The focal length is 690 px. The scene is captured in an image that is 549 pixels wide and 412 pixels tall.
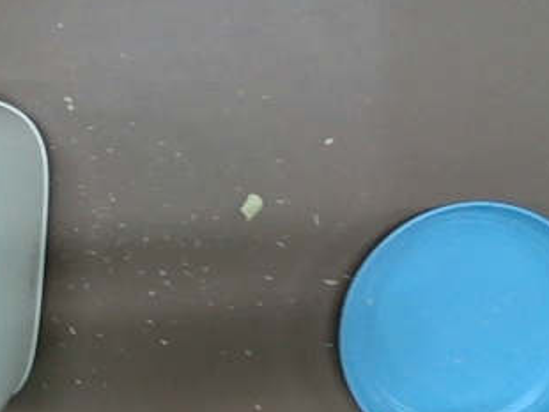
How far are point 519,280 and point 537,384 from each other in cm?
8.5

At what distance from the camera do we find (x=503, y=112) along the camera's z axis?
0.53 meters

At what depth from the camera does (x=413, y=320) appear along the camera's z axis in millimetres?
541

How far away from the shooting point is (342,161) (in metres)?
0.52

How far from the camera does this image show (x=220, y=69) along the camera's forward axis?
50.2 centimetres

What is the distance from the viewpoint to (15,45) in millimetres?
481

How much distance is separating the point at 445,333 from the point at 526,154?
0.15 metres

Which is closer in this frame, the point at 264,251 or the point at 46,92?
the point at 46,92

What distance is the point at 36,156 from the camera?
46.1 cm

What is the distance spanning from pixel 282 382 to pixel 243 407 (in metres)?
0.04

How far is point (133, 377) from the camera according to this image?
528 millimetres

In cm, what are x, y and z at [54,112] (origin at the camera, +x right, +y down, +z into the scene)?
(-16.3, -6.9, 49.1)

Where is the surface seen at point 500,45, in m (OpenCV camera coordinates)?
(0.167, -0.120, 0.525)

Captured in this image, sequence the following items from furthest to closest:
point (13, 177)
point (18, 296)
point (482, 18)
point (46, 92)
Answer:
point (482, 18) → point (46, 92) → point (18, 296) → point (13, 177)

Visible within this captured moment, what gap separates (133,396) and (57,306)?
9.2 cm

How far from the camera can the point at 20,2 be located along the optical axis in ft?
1.56

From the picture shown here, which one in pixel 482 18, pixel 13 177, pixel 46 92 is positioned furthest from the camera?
pixel 482 18

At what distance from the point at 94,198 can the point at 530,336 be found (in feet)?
1.14

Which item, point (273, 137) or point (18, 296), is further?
point (273, 137)

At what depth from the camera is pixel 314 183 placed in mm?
523

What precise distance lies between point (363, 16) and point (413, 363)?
0.871ft

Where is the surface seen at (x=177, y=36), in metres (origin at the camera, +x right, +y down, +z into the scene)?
(-0.071, -0.125, 0.495)

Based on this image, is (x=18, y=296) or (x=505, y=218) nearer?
(x=18, y=296)
